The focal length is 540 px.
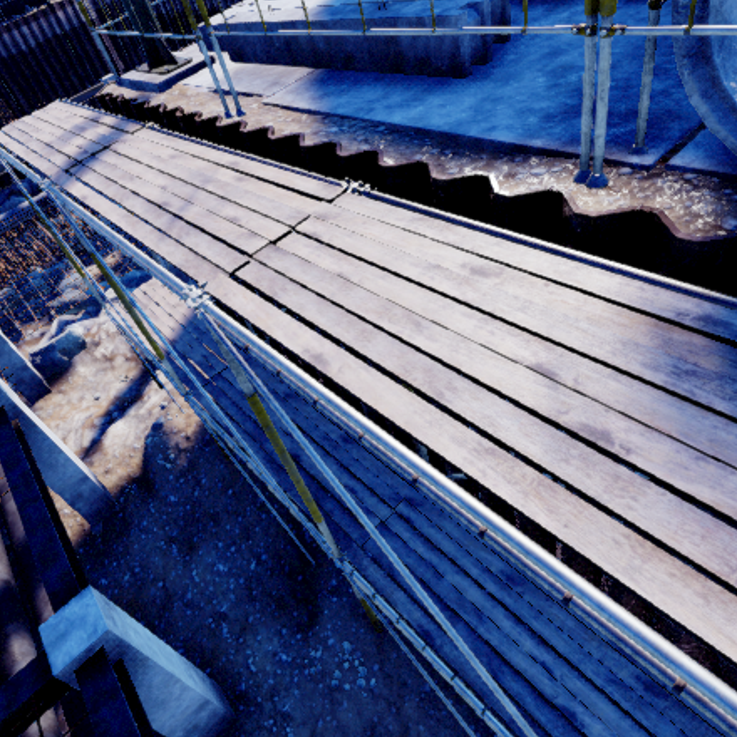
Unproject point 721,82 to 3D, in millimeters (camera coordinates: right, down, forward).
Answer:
(1631, -1348, 2617)

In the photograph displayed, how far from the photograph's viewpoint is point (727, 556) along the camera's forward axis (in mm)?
1805

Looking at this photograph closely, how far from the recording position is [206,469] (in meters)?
10.3

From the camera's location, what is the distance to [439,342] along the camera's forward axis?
268 centimetres

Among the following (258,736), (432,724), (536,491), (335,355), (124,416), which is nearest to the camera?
(536,491)

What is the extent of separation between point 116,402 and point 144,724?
963 centimetres

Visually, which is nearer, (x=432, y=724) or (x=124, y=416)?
(x=432, y=724)

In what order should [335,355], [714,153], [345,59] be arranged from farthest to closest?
[345,59]
[714,153]
[335,355]

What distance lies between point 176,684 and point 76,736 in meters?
2.40

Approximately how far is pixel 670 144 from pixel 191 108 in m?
5.29

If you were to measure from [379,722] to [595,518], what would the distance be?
6772 millimetres

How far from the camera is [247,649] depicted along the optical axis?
27.9 ft

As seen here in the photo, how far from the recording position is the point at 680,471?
6.62 feet

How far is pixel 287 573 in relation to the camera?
917 cm

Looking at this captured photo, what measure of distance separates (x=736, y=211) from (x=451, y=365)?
5.15 ft

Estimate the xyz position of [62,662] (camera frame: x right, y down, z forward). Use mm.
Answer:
(-2991, 2842, 5126)

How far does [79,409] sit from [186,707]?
889cm

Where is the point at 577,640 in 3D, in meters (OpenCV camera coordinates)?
(1.88, 2.49, 5.41)

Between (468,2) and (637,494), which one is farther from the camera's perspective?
(468,2)

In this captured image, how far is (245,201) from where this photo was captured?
4211mm

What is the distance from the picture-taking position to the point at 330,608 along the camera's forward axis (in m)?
8.30

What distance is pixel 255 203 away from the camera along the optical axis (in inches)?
163

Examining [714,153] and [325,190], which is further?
[325,190]
